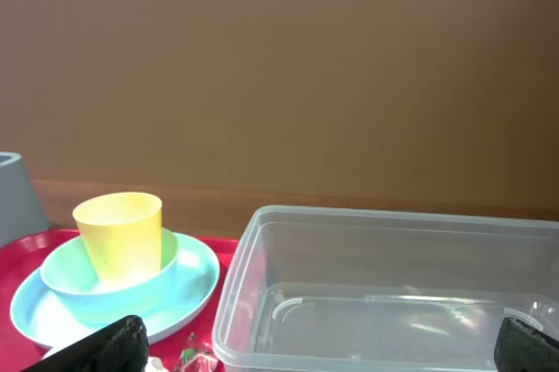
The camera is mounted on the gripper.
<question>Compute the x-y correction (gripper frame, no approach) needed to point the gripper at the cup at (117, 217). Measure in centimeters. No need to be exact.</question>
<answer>left 20 centimeters, down 9 centimeters</answer>
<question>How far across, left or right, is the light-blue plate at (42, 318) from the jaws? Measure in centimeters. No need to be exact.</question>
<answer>left 25 centimeters</answer>
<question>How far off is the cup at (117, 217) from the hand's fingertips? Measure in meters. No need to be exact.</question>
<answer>0.31 meters</answer>
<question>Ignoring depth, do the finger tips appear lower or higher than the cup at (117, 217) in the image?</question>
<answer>lower</answer>
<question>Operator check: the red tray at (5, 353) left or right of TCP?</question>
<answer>left</answer>
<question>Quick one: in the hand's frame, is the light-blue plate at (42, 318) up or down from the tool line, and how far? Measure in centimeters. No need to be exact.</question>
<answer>down 16 centimeters</answer>
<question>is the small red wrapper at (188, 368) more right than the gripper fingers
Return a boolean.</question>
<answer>false</answer>
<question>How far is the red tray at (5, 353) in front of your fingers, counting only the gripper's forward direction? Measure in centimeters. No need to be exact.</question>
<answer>14 centimeters</answer>
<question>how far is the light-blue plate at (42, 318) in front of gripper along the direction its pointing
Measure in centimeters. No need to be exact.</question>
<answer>18 centimeters</answer>
